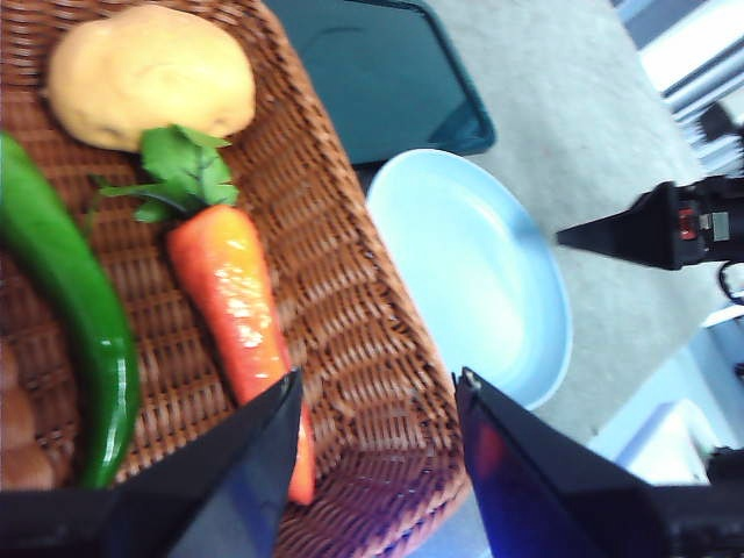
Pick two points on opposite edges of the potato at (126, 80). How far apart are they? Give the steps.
Physical size ≈ 9.2 cm
Opposite edges: (43, 93), (249, 61)
Apparent size = √((249 - 43)² + (93 - 61)²) = 208 px
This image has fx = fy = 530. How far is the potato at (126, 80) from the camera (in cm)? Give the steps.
Depth = focal length × physical size / apparent size = 530 × 9.2 / 208 = 23.4 cm
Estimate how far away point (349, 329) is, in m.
0.277
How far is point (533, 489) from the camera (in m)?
0.073
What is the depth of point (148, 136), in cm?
23.8
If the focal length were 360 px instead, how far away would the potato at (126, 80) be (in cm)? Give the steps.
Depth = focal length × physical size / apparent size = 360 × 9.2 / 208 = 15.9 cm
